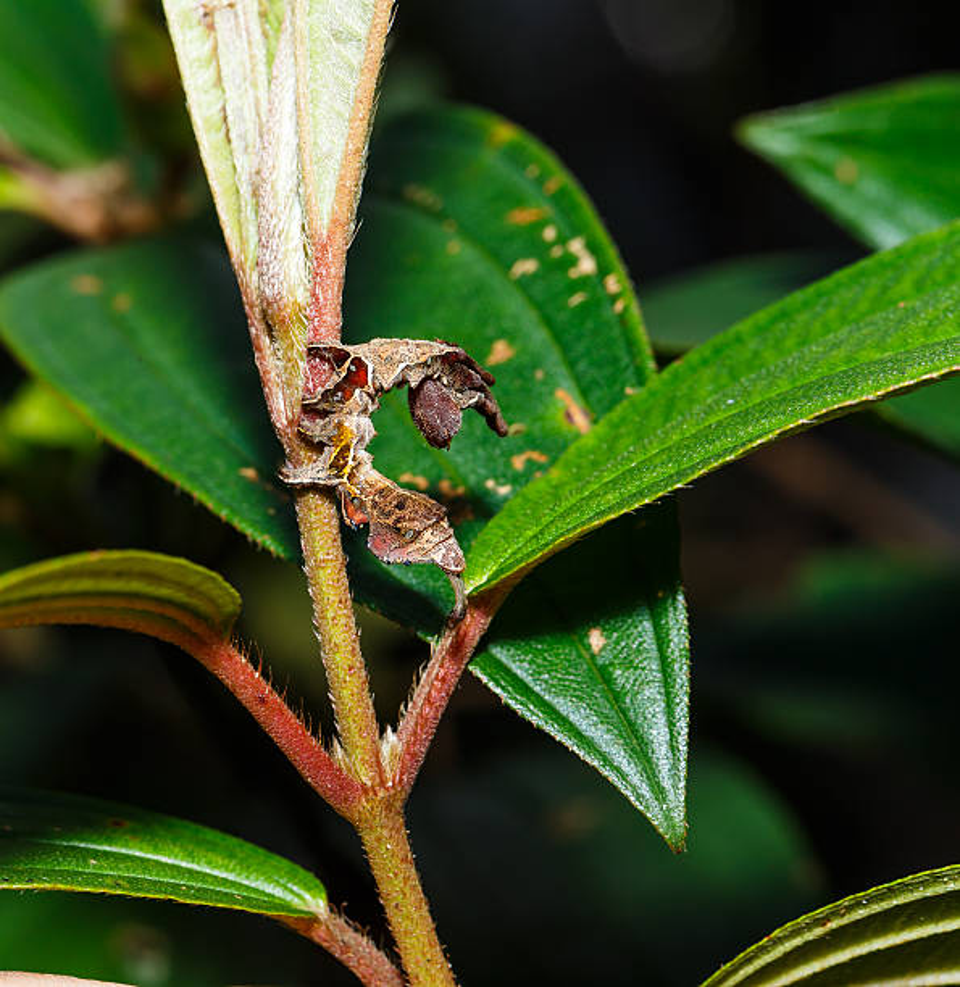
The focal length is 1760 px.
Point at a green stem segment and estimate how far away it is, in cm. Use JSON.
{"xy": [339, 634], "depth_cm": 12.9}
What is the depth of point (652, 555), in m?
0.140
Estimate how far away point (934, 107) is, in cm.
21.0
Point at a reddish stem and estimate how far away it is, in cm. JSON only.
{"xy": [441, 682], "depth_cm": 13.0}
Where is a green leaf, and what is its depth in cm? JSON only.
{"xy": [554, 374], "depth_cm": 16.2}
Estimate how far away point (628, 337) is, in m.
0.159
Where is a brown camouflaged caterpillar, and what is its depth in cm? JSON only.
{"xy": [354, 429], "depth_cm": 12.7}
